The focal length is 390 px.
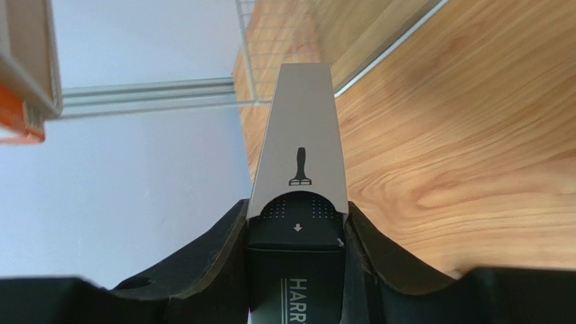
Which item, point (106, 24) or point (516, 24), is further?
point (106, 24)

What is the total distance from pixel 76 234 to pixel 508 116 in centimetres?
77.8

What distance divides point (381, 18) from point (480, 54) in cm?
9.7

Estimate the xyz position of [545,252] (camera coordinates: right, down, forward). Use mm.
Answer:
(124, 44, 181)

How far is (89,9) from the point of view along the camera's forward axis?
0.543m

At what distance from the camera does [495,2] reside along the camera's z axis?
0.190 metres

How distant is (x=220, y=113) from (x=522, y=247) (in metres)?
0.733

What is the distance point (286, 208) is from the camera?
0.130 metres

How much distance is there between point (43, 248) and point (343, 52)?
691 mm

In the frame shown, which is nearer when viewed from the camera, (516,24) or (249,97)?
(516,24)

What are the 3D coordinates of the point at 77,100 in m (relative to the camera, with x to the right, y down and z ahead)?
(-0.413, -0.120, 0.757)

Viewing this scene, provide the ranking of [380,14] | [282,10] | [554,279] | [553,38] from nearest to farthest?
1. [554,279]
2. [553,38]
3. [380,14]
4. [282,10]

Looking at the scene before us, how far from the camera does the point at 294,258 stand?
114 mm

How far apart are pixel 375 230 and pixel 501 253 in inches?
5.27

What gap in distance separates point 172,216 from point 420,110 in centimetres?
64.7

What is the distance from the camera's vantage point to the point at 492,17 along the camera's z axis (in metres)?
0.193

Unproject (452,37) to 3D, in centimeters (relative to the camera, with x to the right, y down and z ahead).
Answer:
(9.5, -7.2, 22.1)

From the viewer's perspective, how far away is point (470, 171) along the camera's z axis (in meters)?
0.221

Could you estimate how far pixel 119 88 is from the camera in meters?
0.777

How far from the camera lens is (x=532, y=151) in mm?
181

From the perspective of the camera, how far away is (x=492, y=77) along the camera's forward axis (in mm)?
198

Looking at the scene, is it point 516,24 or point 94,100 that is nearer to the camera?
point 516,24

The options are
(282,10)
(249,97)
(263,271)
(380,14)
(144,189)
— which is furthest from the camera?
(144,189)
